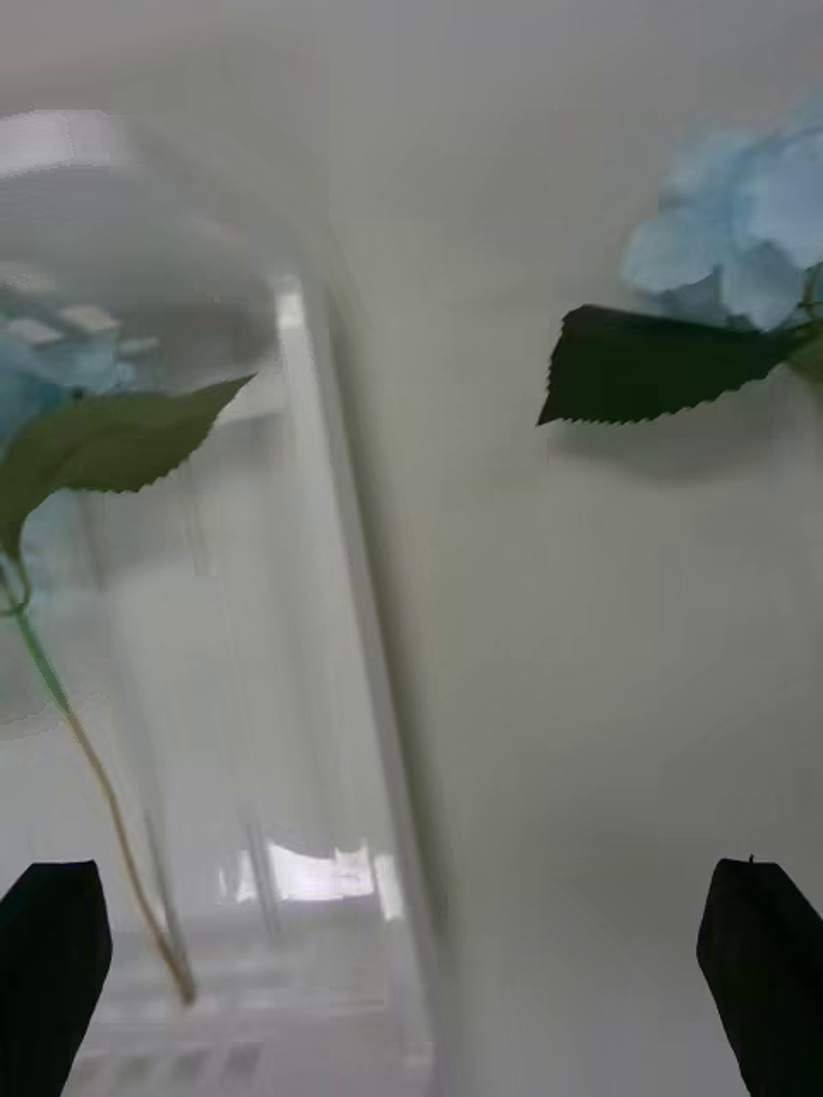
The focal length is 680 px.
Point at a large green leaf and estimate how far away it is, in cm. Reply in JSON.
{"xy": [595, 364], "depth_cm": 25.0}
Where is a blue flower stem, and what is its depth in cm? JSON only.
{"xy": [184, 984], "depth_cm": 31.5}
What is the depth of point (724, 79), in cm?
26.5
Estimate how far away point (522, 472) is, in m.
0.287
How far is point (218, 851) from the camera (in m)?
0.308
